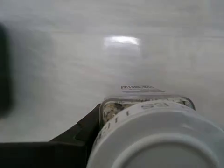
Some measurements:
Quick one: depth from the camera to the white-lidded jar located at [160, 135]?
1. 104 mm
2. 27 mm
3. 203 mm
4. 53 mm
4.
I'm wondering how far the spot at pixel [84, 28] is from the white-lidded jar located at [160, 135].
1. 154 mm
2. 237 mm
1.
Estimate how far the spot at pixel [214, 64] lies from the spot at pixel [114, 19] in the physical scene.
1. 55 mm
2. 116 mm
2.
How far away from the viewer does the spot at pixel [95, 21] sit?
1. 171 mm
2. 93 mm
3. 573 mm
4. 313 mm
1.
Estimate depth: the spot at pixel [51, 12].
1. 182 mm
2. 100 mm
1.
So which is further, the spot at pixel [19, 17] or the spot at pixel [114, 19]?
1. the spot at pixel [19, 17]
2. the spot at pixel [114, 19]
1.
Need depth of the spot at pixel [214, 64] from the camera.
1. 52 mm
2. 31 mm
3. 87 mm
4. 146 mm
4.
